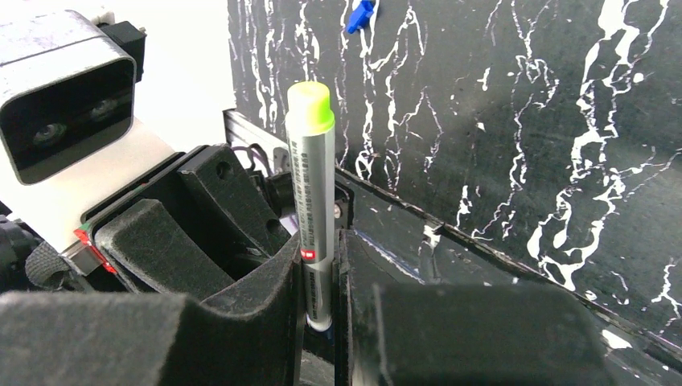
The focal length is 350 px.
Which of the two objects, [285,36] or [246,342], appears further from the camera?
[285,36]

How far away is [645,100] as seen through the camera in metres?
0.19

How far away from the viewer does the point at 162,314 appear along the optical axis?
3.3 centimetres

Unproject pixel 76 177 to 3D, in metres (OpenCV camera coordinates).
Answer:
(-0.098, -0.007, 0.128)

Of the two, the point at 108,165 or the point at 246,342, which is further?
the point at 108,165

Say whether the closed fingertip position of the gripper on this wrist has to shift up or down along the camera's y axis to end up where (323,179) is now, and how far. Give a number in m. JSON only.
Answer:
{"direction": "up", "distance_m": 0.022}

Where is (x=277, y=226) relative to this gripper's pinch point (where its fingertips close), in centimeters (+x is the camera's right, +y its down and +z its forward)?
(-2.1, -0.4, 0.8)

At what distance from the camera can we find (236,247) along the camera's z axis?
15.2 cm

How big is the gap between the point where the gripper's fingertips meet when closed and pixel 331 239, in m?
0.04

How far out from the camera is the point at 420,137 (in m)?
0.32

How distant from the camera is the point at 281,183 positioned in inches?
18.39

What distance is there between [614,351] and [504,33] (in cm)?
23.2

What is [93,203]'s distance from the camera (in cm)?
12.8

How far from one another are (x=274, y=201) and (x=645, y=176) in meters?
0.37

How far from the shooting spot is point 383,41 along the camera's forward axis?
0.33 meters

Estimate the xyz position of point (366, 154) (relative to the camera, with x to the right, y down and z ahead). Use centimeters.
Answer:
(2.8, -4.7, 39.1)

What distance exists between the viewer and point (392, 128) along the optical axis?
13.70 inches

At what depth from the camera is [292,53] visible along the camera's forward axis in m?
0.46

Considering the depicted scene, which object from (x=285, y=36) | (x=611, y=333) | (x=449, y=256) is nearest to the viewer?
(x=611, y=333)

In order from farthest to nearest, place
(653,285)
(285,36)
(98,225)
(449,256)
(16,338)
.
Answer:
(285,36)
(449,256)
(653,285)
(98,225)
(16,338)

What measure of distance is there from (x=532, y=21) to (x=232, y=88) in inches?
21.82

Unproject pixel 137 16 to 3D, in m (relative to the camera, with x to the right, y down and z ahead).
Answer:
(-0.322, -0.285, 0.546)

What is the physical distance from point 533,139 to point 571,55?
2.20 inches

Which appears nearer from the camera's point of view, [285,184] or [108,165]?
[108,165]

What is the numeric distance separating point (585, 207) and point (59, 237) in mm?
280

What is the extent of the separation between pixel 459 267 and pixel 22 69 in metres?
0.33

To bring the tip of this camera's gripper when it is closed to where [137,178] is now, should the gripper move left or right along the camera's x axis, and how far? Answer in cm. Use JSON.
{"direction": "left", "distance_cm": 7.3}
